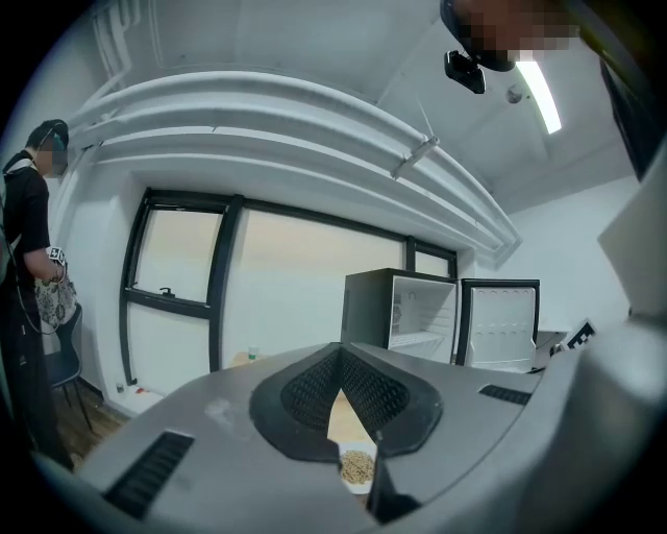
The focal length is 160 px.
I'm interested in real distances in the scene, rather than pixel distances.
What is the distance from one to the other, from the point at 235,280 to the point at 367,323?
0.995 m

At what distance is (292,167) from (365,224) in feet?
2.628

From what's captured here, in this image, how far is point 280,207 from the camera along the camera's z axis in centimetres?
119.3

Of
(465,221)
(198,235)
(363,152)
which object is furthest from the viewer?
(465,221)

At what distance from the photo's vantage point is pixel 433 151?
745 mm

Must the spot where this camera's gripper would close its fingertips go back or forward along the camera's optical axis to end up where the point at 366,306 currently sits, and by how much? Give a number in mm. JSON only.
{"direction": "forward", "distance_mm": 455}

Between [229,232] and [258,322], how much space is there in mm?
692

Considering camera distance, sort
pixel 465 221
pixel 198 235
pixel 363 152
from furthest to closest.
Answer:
pixel 465 221, pixel 198 235, pixel 363 152

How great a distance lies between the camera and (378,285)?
510 millimetres

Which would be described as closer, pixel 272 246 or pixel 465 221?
pixel 272 246

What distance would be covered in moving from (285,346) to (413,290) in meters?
0.970

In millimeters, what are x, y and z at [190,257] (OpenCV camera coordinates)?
(-1074, -71, 917)

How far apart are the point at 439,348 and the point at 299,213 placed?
1.293 metres

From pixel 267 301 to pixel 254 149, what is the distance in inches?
42.40

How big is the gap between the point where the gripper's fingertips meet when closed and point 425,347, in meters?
0.797

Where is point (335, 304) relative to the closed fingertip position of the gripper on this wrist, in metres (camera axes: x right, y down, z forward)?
(-0.015, 0.251, 1.148)

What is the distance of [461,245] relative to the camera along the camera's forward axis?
65.56 inches

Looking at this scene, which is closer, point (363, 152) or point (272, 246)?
point (363, 152)

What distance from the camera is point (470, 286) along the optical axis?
0.546m

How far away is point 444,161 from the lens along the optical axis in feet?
2.594

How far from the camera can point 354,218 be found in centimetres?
135.1

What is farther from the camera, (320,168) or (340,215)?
(340,215)

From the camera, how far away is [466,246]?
5.547 feet

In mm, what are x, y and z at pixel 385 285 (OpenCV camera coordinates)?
(153, 58, 478)

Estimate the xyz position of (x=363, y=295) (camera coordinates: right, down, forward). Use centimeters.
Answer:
(10.5, 11.2, 59.6)

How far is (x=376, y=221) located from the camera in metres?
1.380

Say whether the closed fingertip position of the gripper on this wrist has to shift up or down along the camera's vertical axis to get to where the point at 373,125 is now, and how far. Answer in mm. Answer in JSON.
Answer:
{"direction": "up", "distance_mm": 803}
